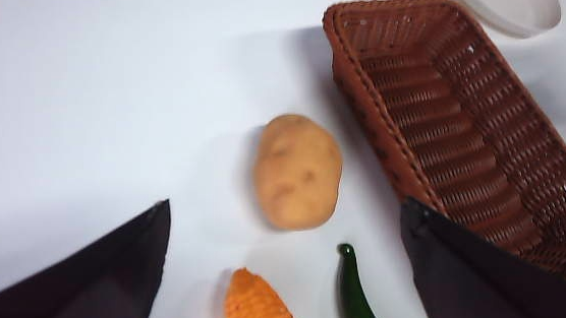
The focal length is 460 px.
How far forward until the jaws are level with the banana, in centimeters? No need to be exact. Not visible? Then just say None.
None

